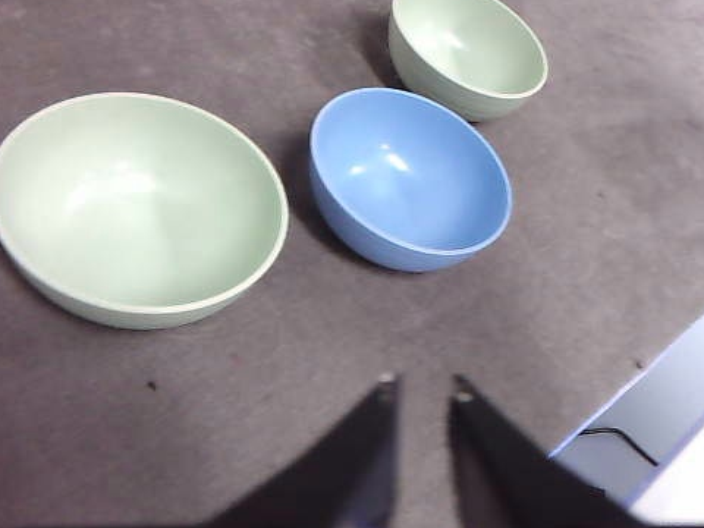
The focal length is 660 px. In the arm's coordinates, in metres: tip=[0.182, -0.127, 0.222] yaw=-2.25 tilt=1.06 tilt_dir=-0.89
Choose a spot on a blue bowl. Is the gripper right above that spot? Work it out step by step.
Blue bowl: at (409, 179)
Where the gripper would land: below the picture
Gap right in the picture ≈ 0.068 m
Gap up in the picture ≈ 0.282 m
Picture right, in the arm's axes = (cos(yaw), sin(yaw)) = (cos(-2.25), sin(-2.25)) = (-0.628, -0.778)
Picture up, in the arm's axes = (-sin(yaw), cos(yaw)) = (0.778, -0.628)
Move = gap right × picture right + gap up × picture up = 0.068 × (-0.628, -0.778) + 0.282 × (0.778, -0.628) = (0.177, -0.230) m
Goal = tip + move = (0.182, -0.127) + (0.177, -0.230) = (0.359, -0.357) m
Length of the move = √(0.177² + (-0.230)²) = 0.290 m
Lined up (within 0.02 m)? 0.290 ≥ 0.02, so no
